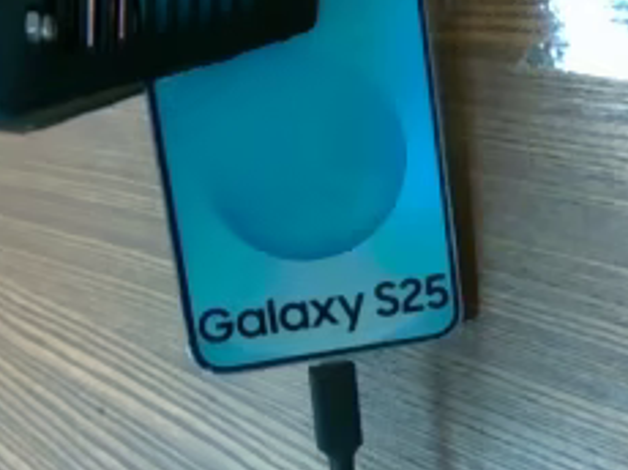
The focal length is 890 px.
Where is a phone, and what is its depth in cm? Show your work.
Position in the image: (301, 146)
Edge pixels: (152, 96), (428, 56)
Apparent size = √((428 - 152)² + (96 - 56)²) = 279 px
Physical size ≈ 6.7 cm
Depth = focal length · physical size / apparent size = 890 · 6.7 / 279 = 21.4 cm
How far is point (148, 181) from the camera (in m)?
0.31
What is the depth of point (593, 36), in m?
0.20
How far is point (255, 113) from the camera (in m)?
0.21
